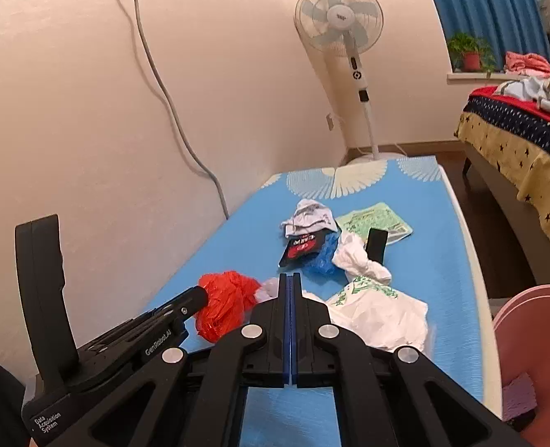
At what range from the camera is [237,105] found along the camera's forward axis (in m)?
0.60

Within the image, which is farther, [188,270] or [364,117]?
[364,117]

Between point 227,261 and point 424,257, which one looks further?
point 227,261

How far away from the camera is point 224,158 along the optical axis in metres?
0.56

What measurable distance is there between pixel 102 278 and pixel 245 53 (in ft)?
2.26

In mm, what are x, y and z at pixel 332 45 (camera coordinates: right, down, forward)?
(276, -897, 1028)

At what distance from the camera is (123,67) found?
31.8 cm

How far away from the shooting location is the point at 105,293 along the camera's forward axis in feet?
1.02

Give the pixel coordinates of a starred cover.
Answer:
[544,164]

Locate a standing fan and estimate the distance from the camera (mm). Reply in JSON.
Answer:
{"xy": [340, 27], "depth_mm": 907}

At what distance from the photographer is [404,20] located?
3.162 ft

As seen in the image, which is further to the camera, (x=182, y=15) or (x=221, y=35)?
(x=221, y=35)

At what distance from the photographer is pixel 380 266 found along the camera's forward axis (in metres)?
0.28

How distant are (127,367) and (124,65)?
45.3 centimetres

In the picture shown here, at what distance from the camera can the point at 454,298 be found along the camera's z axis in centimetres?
21.6

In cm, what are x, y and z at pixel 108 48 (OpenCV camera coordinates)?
(-28.8, -29.2, 28.3)

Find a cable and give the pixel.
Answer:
[174,106]

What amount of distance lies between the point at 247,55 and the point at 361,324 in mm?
752

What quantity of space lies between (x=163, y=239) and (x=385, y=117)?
4.797ft

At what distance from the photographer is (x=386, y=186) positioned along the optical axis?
1.596 ft
